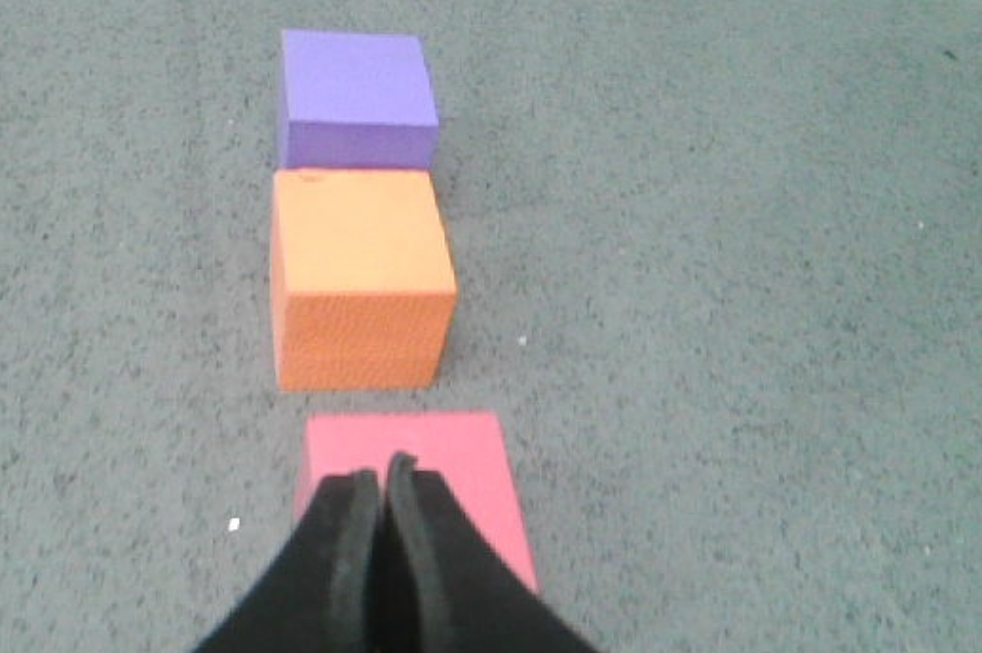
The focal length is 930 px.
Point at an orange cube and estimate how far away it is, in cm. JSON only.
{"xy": [363, 285], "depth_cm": 31.3}
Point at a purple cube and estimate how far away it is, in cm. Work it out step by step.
Position in the image: (354, 109)
Opposite edges: (280, 99), (434, 101)
Apparent size = sqrt((434 - 280)**2 + (101 - 99)**2) = 154 px
True size ~ 6.1 cm
Depth = focal length * true size / apparent size = 930 * 6.1 / 154 = 36.8 cm
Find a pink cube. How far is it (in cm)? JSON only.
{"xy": [460, 445], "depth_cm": 27.6}
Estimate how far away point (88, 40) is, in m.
0.464
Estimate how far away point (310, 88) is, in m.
0.372
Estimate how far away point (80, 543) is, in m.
0.305
